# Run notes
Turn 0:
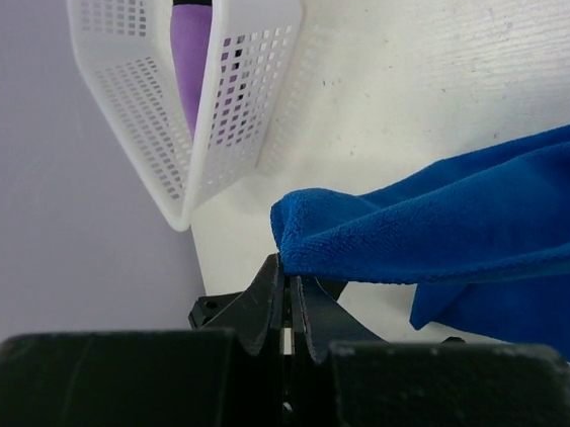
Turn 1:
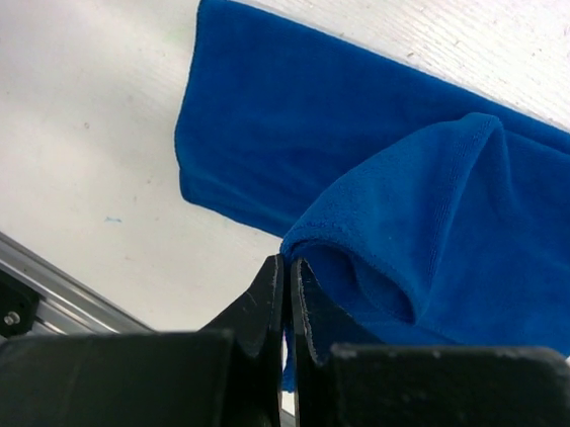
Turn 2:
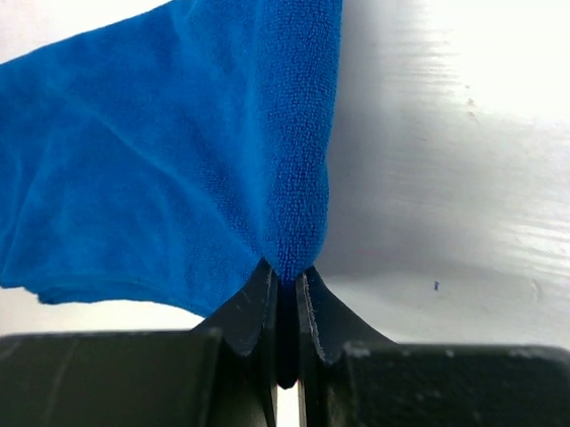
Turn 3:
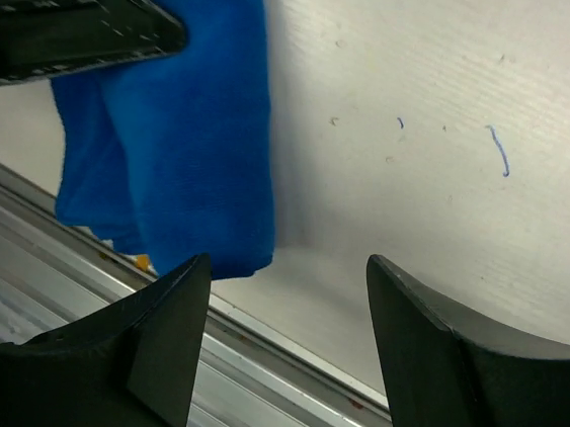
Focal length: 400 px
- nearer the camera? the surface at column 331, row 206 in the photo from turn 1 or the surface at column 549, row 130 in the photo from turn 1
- The surface at column 331, row 206 in the photo from turn 1
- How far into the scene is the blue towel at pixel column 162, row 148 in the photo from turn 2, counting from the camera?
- 19.6 cm
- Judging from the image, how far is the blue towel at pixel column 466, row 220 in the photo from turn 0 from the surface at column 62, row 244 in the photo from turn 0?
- 58.1 cm
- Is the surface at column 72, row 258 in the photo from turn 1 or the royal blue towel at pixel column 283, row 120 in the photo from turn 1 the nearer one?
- The royal blue towel at pixel column 283, row 120 in the photo from turn 1
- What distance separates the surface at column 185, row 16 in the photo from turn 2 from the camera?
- 17.4 cm
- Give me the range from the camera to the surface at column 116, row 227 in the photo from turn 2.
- 23.1 cm
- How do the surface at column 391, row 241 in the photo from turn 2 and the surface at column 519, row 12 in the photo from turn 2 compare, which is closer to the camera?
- The surface at column 519, row 12 in the photo from turn 2
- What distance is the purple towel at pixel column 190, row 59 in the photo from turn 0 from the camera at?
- 37.9 cm
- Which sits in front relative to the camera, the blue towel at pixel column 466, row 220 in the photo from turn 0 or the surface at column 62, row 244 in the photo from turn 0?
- The blue towel at pixel column 466, row 220 in the photo from turn 0
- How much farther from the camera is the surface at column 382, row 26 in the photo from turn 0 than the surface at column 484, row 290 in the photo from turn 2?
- 11.0 cm
